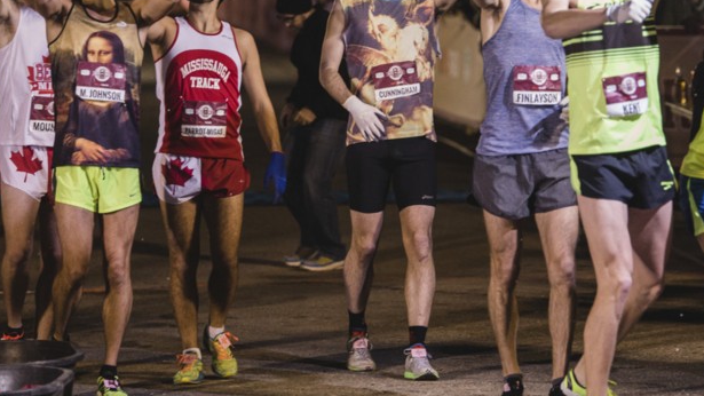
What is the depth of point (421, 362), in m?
13.921
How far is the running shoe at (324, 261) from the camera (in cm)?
2045.2
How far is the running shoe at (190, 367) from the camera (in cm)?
1381.1
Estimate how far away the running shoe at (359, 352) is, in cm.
1436.2
